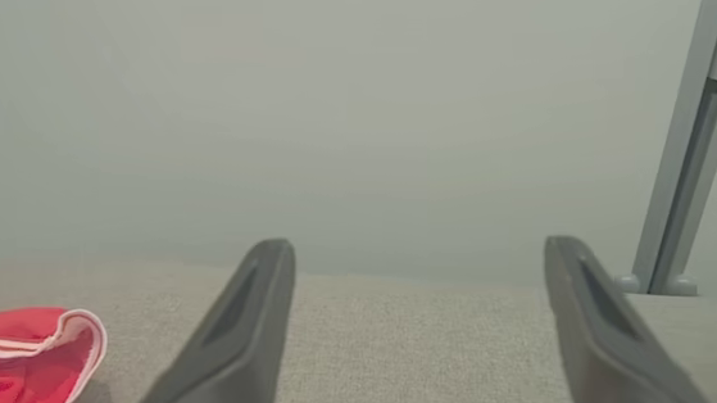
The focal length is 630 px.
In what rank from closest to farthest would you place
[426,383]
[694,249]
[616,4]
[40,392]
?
[40,392] → [426,383] → [616,4] → [694,249]

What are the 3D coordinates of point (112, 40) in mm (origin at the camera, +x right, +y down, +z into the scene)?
(-243, -160, 660)

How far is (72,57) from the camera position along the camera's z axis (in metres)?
0.668

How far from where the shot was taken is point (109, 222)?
2.420 feet

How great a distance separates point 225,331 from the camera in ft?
0.281

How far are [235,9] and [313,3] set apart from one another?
77 mm

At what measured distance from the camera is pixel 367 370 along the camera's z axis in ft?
1.141

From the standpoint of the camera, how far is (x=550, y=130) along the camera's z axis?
2.237 ft

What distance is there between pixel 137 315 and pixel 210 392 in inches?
13.73

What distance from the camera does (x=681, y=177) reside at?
708 mm

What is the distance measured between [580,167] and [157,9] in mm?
475

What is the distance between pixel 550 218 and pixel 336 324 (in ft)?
1.325

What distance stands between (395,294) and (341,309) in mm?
45

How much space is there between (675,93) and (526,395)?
1.562ft

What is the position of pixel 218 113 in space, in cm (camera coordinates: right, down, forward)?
(-14.4, -9.2, 68.6)

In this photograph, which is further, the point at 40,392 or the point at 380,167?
the point at 380,167

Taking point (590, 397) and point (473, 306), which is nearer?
point (590, 397)

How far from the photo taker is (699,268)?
0.747m

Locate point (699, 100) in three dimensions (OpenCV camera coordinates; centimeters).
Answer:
(38.3, -11.4, 67.4)

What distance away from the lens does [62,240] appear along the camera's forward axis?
74.8cm

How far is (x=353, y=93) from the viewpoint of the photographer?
2.210 feet

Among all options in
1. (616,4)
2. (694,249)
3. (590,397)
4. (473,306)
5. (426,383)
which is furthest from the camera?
(694,249)

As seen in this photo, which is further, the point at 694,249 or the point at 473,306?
the point at 694,249
